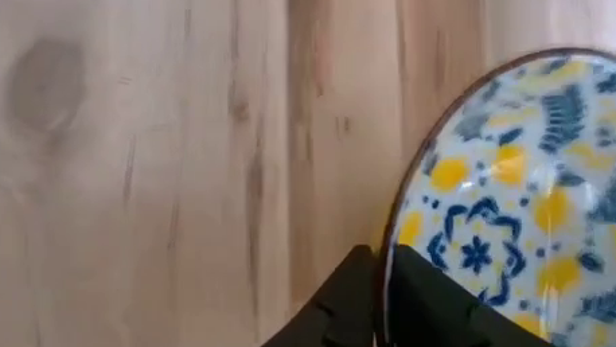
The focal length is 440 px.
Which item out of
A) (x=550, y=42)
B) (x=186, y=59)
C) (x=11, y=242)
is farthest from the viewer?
(x=550, y=42)

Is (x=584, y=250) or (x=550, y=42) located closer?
(x=584, y=250)

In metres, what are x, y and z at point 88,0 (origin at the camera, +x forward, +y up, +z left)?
(0.126, 0.047, 0.060)

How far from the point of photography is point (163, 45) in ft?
0.43

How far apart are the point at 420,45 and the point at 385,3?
0.81 inches

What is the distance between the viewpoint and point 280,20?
0.482 feet

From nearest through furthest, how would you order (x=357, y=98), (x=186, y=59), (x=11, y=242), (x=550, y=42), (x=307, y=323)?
(x=307, y=323) < (x=11, y=242) < (x=186, y=59) < (x=357, y=98) < (x=550, y=42)

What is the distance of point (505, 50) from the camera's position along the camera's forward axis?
0.616 ft

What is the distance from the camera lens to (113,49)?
0.13 m

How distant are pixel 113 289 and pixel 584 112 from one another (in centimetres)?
15.0

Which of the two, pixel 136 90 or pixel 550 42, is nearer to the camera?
pixel 136 90

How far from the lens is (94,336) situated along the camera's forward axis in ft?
0.38

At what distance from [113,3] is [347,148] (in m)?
0.08

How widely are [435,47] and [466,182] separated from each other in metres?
0.06

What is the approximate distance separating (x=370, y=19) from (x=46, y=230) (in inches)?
4.86

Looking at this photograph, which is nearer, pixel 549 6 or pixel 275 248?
pixel 275 248

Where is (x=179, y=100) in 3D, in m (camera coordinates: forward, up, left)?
(0.131, 0.021, 0.037)

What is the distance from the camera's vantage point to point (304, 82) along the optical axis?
147mm

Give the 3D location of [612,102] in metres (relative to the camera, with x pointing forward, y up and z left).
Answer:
(0.132, 0.022, -0.097)

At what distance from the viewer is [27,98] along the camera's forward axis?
117 millimetres

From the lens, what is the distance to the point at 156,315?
121 mm

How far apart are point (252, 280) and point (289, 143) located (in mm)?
44

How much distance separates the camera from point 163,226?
0.409ft
